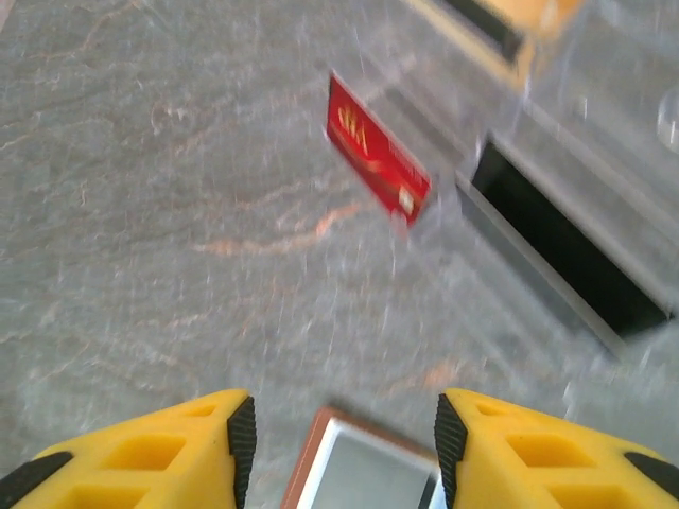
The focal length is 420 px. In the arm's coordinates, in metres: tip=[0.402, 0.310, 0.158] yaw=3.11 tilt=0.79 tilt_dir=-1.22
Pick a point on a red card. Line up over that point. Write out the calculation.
Red card: at (377, 159)
Spot straight below the gripper: (438, 382)
Offset right in the picture ≈ -0.021 m
Offset up in the picture ≈ 0.119 m
Picture right, in the arm's axes = (cos(yaw), sin(yaw)) = (cos(3.11), sin(3.11)) = (-1.000, 0.032)
Picture up, in the arm's axes = (-sin(yaw), cos(yaw)) = (-0.032, -1.000)
Move = offset right × picture right + offset up × picture up = -0.021 × (-1.000, 0.032) + 0.119 × (-0.032, -1.000) = (0.017, -0.120) m
Target = tip + move = (0.402, 0.310) + (0.017, -0.120) = (0.419, 0.190) m
Length of the move = √(0.017² + (-0.120)²) = 0.121 m
Lined up before moving (within 0.02 m)? 0.121 ≥ 0.02, so no
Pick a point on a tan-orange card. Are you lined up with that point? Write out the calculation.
Tan-orange card: at (509, 17)
Spot straight below the gripper: (438, 382)
Offset right in the picture ≈ 0.050 m
Offset up in the picture ≈ 0.137 m
Picture right, in the arm's axes = (cos(yaw), sin(yaw)) = (cos(3.11), sin(3.11)) = (-1.000, 0.032)
Picture up, in the arm's axes = (-sin(yaw), cos(yaw)) = (-0.032, -1.000)
Move = offset right × picture right + offset up × picture up = 0.050 × (-1.000, 0.032) + 0.137 × (-0.032, -1.000) = (-0.054, -0.135) m
Target = tip + move = (0.402, 0.310) + (-0.054, -0.135) = (0.348, 0.175) m
Length of the move = √((-0.054)² + (-0.135)²) = 0.145 m
Lined up (within 0.02 m)? 0.145 ≥ 0.02, so no
